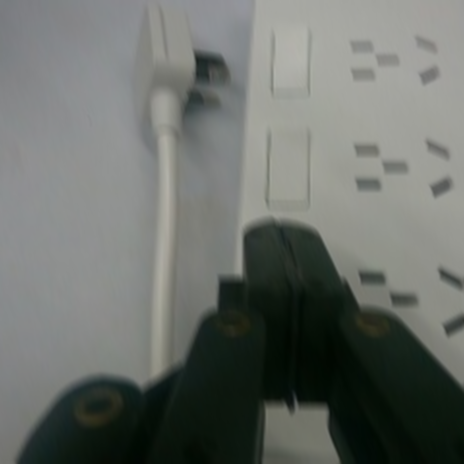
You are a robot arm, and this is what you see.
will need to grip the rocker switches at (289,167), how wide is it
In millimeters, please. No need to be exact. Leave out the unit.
13
